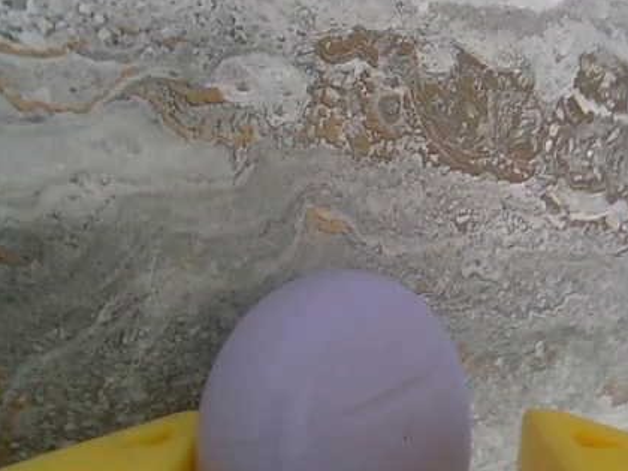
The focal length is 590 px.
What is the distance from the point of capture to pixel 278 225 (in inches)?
4.23

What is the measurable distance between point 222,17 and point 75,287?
0.053m

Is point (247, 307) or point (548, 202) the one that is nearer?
point (247, 307)

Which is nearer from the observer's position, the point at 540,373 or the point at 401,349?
the point at 401,349

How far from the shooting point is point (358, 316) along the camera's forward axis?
2.94 inches

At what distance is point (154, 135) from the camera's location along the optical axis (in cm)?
10.0

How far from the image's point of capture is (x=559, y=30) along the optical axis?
0.140 meters

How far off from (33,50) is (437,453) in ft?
0.276

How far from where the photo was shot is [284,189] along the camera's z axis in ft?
0.355

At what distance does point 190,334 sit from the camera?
0.328 feet

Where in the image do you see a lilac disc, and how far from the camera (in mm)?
(332,423), 68 mm

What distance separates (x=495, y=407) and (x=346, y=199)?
5.6 centimetres

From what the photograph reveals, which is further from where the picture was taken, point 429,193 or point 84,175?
point 429,193

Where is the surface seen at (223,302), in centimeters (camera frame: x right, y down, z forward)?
(-1.5, 1.2, 10.2)

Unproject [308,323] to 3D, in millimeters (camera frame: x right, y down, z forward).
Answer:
(-1, 11, 73)

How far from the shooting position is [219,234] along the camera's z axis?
10.3 cm

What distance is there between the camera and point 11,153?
9.1 centimetres
